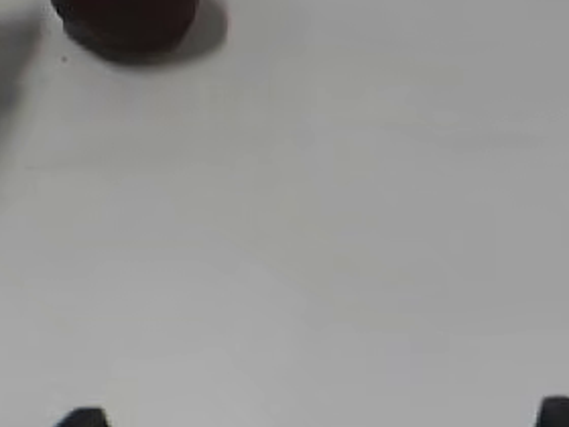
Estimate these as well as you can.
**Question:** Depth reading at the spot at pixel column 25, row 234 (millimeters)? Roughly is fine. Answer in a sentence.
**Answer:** Its depth is about 440 mm.

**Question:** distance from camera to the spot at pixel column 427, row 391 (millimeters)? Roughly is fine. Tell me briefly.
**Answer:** Roughly 378 mm.

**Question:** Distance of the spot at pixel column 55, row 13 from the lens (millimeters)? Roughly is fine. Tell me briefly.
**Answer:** About 546 mm from the camera.

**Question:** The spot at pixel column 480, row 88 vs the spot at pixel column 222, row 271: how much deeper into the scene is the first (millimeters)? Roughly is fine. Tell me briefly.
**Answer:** By about 81 mm.

